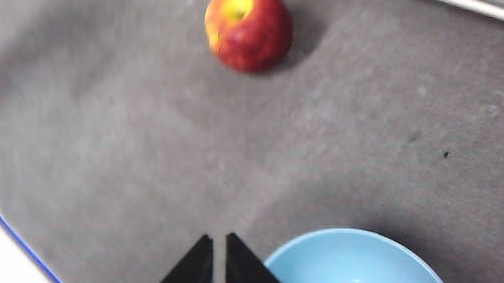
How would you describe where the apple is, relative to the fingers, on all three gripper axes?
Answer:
2.4cm to the right, 3.3cm up and 26.0cm forward in the hand's frame.
